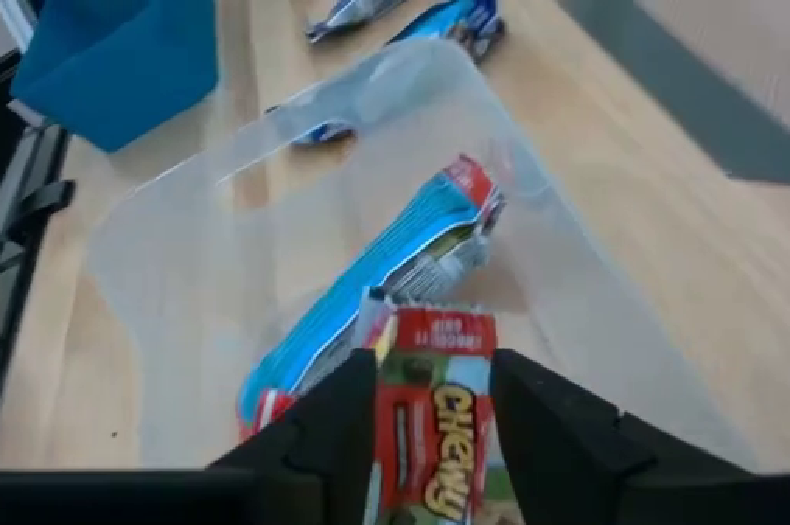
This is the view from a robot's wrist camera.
Operator: Give the two-axis move, ignoring depth, that centers the gripper on the red Chewy bar at (426, 435).
Robot: 0.002 m left, then 0.011 m down.
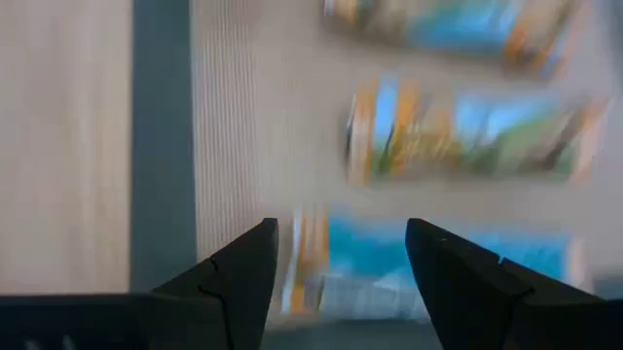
Operator: Give the two-axis move, ignoring depth, that centers the gripper on the blue-white bar at (375, 258).
Robot: 0.016 m right, then 0.024 m down.
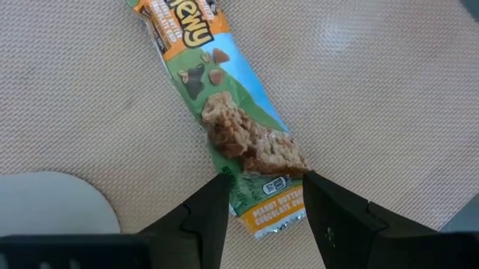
Operator: Give the two-axis move, ignoring depth, that centers the gripper on the orange-green bar at (224, 123).
Robot: 0.017 m left, then 0.025 m up.
